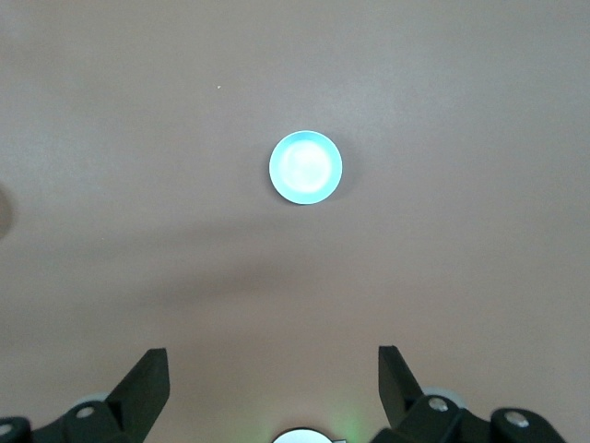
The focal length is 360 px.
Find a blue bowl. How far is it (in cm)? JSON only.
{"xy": [305, 167], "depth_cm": 62.2}
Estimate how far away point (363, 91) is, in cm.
60.5
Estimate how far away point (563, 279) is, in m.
0.664
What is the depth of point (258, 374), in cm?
70.2
